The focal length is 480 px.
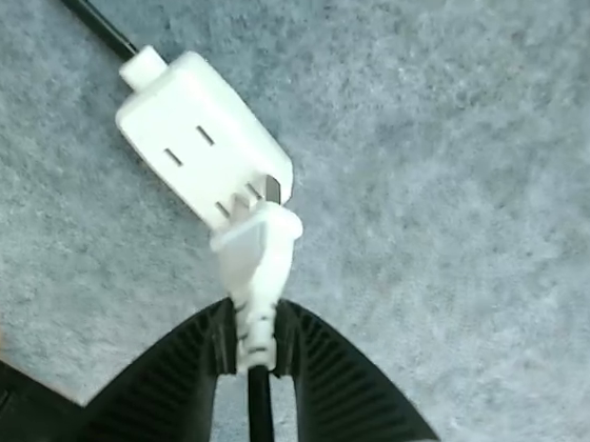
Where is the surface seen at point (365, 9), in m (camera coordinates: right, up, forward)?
(0.020, 0.060, 0.137)

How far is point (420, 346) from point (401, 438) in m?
0.136

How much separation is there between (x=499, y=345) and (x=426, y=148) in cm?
10.3

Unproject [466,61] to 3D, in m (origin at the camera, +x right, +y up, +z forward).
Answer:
(0.051, 0.048, 0.143)

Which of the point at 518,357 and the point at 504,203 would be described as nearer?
the point at 504,203

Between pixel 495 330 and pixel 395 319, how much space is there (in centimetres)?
4.3

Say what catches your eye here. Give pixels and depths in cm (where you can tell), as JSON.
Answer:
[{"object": "white two-prong plug", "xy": [256, 253]}, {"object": "grey counter", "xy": [475, 187], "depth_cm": 16.5}, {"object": "white outlet block", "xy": [193, 137], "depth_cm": 13.5}]

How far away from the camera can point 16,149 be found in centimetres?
16.6

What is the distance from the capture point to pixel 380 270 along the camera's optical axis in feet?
0.615

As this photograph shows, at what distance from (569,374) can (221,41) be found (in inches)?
8.02

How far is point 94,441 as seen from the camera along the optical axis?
0.079m

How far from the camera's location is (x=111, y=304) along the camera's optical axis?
0.206m

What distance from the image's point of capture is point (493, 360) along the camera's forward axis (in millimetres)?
213

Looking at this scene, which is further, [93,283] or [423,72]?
[93,283]

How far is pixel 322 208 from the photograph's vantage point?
17.3 centimetres

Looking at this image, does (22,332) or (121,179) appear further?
(22,332)

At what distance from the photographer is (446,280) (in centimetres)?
18.8

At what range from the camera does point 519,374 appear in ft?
0.712
